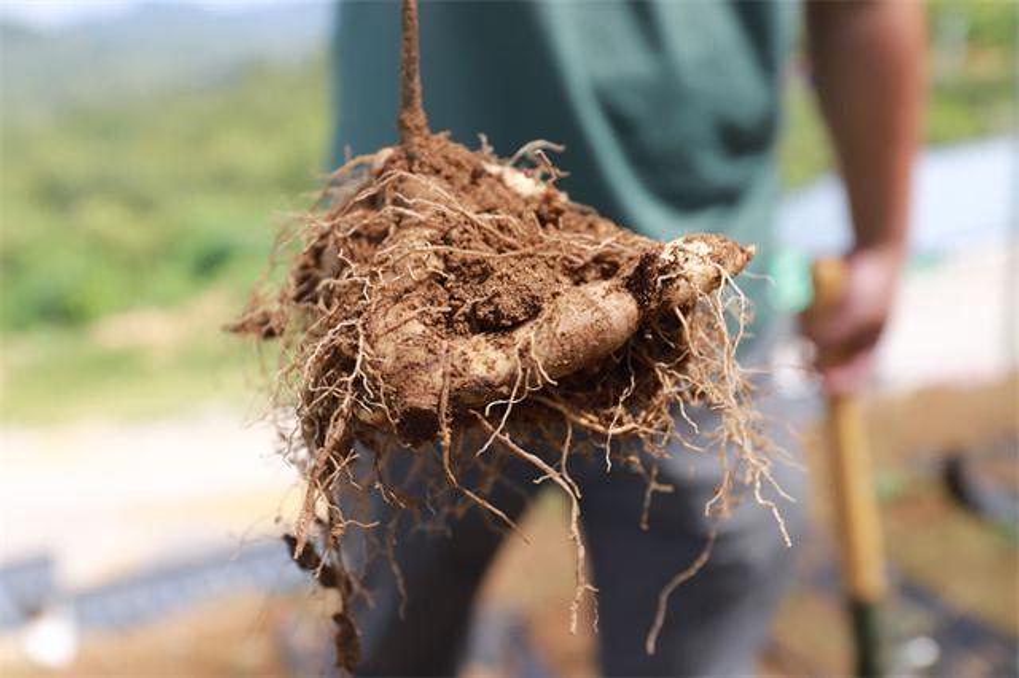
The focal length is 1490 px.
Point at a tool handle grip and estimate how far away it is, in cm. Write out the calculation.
Position in the image: (852, 463)
Edge pixels: (823, 260), (868, 600)
Size in pixels = √((868 − 823)² + (600 − 260)²) = 343 px
Real size ≈ 25.0 cm
Depth = focal length × real size / size in pixels = 1490 × 25.0 / 343 = 108.6 cm
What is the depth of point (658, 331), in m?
0.687
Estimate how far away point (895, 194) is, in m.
0.947
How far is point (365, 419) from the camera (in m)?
0.662
